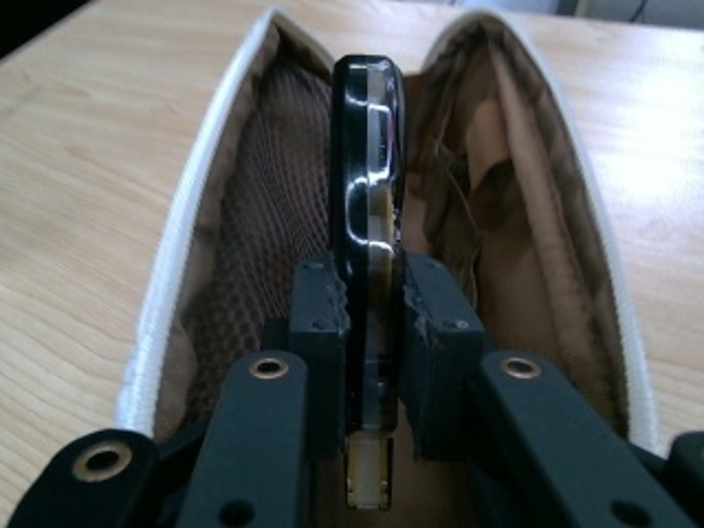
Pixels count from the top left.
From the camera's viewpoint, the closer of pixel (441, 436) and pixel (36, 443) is pixel (441, 436).
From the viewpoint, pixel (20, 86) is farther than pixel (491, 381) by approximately 0.302m.
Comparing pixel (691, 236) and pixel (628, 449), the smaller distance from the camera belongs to pixel (628, 449).
